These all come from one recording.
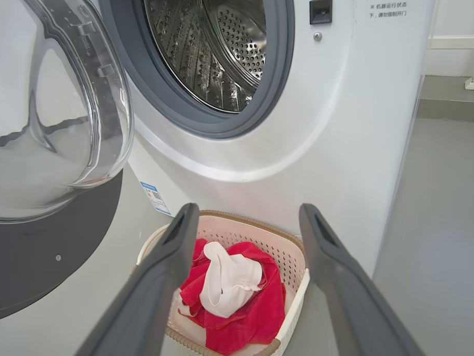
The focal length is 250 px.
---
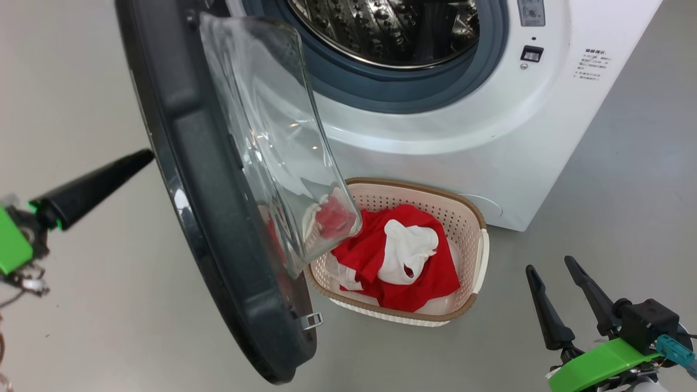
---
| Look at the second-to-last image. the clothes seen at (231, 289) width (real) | 3.7 inches |
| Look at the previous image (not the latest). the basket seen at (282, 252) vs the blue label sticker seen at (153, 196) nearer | the basket |
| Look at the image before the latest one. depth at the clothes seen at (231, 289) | 16.9 inches |
